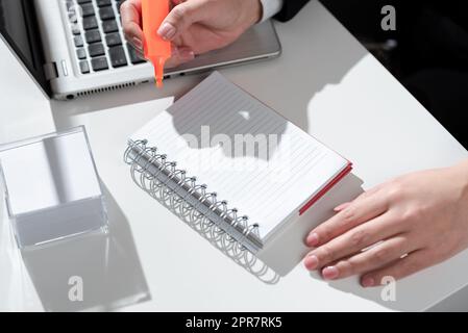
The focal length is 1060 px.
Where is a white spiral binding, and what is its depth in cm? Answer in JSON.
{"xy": [196, 209], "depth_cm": 104.1}
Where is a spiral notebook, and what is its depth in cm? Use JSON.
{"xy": [232, 163], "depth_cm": 105.3}
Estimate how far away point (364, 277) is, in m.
1.009
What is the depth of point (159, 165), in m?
1.052
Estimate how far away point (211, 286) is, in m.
1.007
